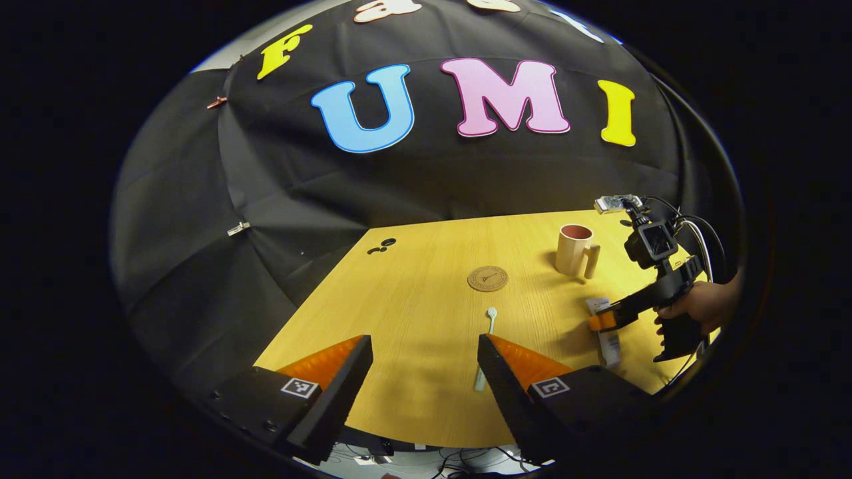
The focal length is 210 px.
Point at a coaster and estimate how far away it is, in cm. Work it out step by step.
Pixel: (487, 278)
Edge pixels: (467, 278), (507, 278)
Size in pixels = 507 - 467 = 40 px
Real size ~ 9.1 cm
Distance = focal length * real size / size in pixels = 210 * 9.1 / 40 = 47.8 cm
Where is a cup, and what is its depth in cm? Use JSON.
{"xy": [576, 249], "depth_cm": 35.6}
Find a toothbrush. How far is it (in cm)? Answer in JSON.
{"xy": [492, 315], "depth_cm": 35.4}
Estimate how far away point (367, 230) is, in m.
0.803
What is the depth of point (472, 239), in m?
0.618
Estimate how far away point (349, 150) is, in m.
0.567
